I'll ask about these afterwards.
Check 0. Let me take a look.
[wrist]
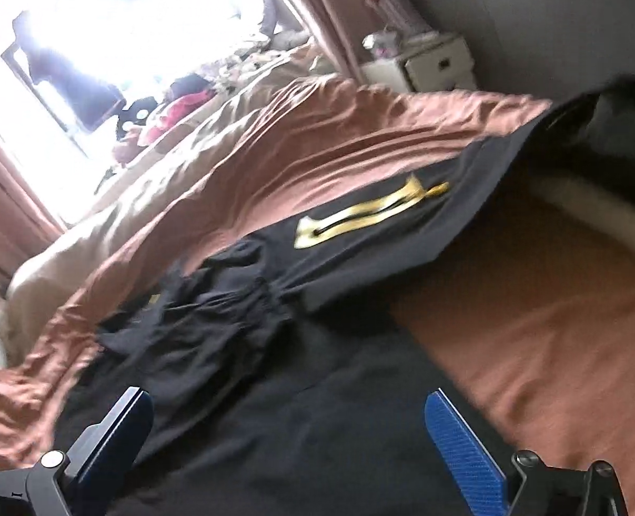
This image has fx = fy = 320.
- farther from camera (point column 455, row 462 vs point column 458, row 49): Point column 458, row 49.
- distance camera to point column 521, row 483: 5.1 cm.
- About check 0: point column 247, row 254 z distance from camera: 39.8 cm.
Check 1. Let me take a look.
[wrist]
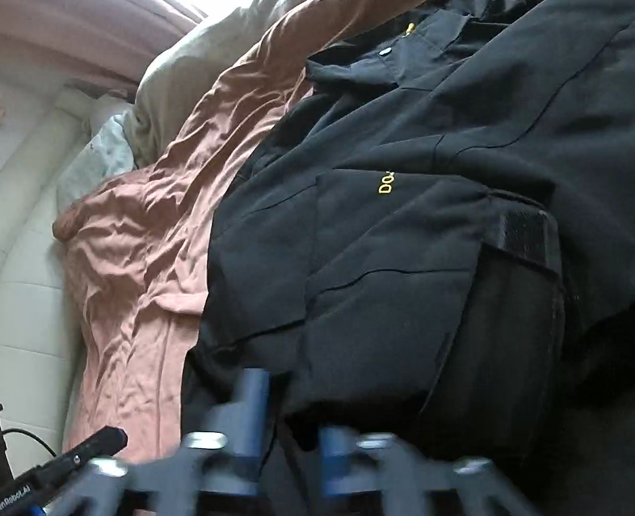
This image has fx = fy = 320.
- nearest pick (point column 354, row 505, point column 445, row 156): Point column 354, row 505.
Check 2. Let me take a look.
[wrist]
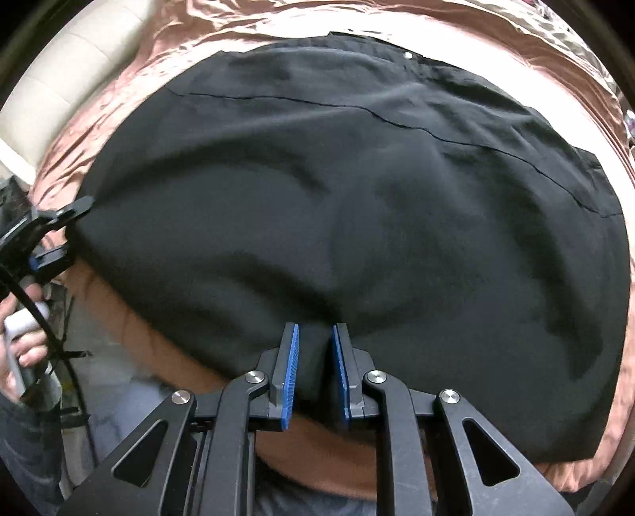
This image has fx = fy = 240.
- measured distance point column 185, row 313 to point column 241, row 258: 5.1 cm.
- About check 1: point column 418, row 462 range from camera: 7.4 cm.
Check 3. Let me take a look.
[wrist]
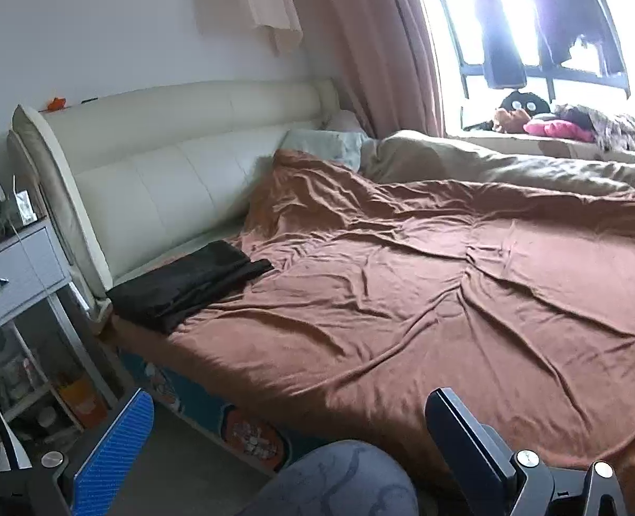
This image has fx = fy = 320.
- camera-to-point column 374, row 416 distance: 33.3 cm.
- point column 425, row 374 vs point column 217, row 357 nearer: Point column 425, row 374.
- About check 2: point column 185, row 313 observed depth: 13.9 cm.
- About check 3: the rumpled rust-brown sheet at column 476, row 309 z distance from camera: 49.0 cm.
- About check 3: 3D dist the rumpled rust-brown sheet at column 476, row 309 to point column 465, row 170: 91.7 cm.
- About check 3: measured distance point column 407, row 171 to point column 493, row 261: 77.9 cm.
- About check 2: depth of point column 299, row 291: 14.7 cm.
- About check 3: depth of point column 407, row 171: 132.7 cm.
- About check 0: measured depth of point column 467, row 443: 7.1 cm.
